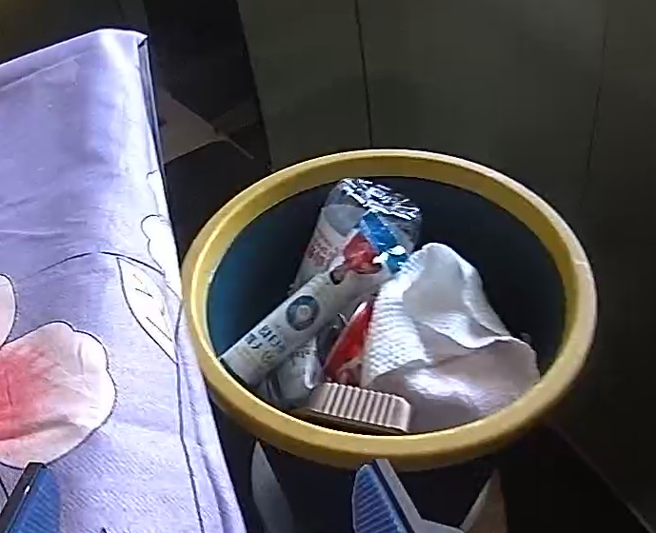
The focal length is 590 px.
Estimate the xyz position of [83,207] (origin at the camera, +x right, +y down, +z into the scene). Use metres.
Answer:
(-0.135, -0.035, 0.308)

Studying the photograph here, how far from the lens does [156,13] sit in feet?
5.021

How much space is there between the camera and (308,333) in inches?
12.99

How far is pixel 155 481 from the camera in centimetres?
19.9

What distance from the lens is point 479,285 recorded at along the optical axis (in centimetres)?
36.2

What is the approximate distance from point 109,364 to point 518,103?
0.580 m

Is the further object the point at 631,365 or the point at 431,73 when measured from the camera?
the point at 431,73

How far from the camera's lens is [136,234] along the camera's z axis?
0.300 m

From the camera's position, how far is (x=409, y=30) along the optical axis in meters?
0.748

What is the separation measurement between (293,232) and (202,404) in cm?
17.8

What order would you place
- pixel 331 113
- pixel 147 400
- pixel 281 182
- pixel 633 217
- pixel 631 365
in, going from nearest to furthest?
pixel 147 400 → pixel 281 182 → pixel 633 217 → pixel 631 365 → pixel 331 113

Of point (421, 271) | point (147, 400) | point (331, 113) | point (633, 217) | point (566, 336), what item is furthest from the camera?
point (331, 113)

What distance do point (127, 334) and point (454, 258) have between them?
0.190 meters

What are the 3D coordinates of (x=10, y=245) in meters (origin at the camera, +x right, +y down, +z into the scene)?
(-0.175, -0.015, 0.294)

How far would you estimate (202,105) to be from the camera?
1.621 metres

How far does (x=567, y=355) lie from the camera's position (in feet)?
0.875

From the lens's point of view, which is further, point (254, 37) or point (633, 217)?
point (254, 37)

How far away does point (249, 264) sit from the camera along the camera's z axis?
383 millimetres

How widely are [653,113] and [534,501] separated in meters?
0.606

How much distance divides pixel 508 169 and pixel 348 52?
33.3 cm

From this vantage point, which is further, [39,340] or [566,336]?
[566,336]

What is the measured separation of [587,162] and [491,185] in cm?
30.2

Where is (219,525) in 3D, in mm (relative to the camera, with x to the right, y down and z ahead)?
(-38, 96, 201)
